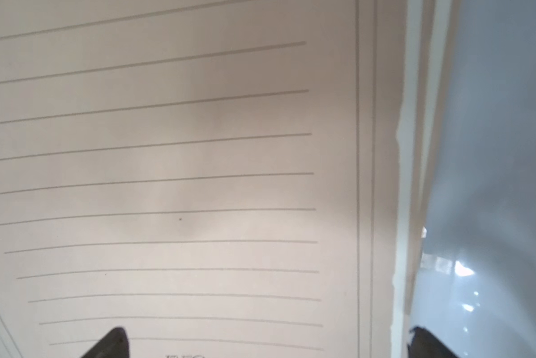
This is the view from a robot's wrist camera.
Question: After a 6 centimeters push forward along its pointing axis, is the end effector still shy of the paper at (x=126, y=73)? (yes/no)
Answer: No.

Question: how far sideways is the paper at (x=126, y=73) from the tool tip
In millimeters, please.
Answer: left 45

